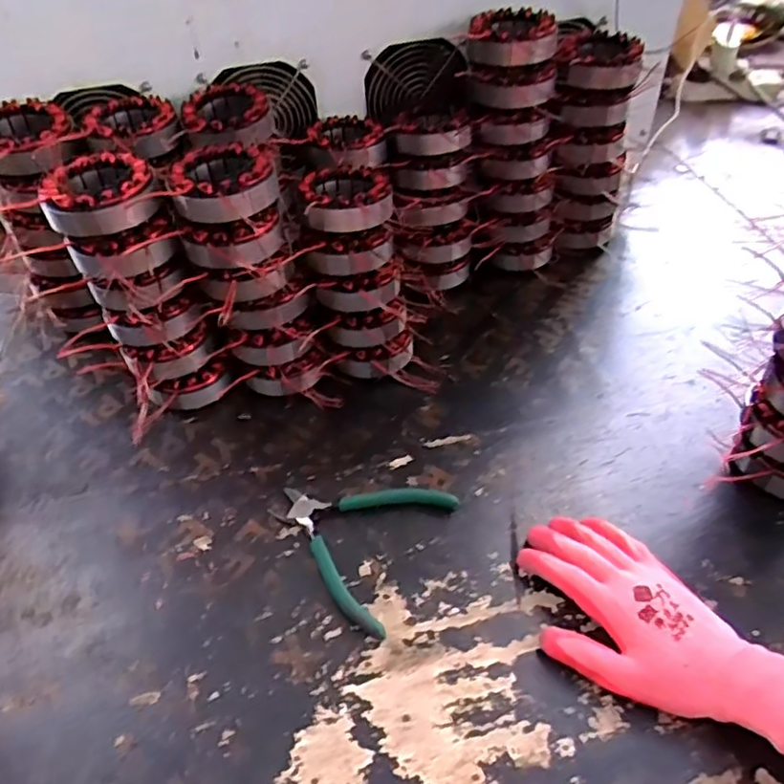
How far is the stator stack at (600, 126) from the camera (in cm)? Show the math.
Edges: (602, 30), (574, 251)
True size across the view ≈ 26.3 cm
Apparent size = sqrt((602 - 574)^2 + (251 - 30)^2) = 223 px
Focal length ≈ 610 px
Distance = focal length * true size / apparent size = 610 * 26.3 / 223 = 71.9 cm
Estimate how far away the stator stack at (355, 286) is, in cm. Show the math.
Edges: (338, 167), (368, 379)
True size across the view ≈ 20.8 cm
Apparent size = sqrt((368 - 338)^2 + (379 - 167)^2) = 214 px
Distance = focal length * true size / apparent size = 610 * 20.8 / 214 = 59.3 cm
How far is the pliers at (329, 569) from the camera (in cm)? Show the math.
Edges: (288, 509), (457, 507)
True size across the view ≈ 14.0 cm
Apparent size = sqrt((457 - 288)^2 + (509 - 507)^2) = 169 px
Distance = focal length * true size / apparent size = 610 * 14.0 / 169 = 50.5 cm
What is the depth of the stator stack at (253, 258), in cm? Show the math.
Edges: (214, 145), (280, 396)
True size across the view ≈ 24.0 cm
Apparent size = sqrt((280 - 214)^2 + (396 - 145)^2) = 260 px
Distance = focal length * true size / apparent size = 610 * 24.0 / 260 = 56.3 cm
